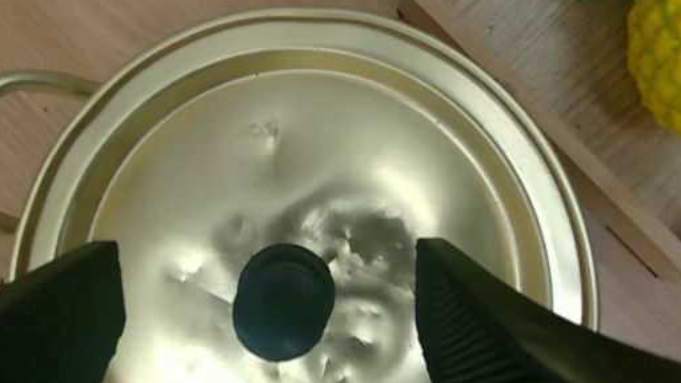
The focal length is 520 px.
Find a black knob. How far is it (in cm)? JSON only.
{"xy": [284, 290], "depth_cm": 12.4}
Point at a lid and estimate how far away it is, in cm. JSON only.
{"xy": [335, 134], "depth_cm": 15.9}
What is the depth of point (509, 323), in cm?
7.2
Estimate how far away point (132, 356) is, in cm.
15.4
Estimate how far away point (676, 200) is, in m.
0.212
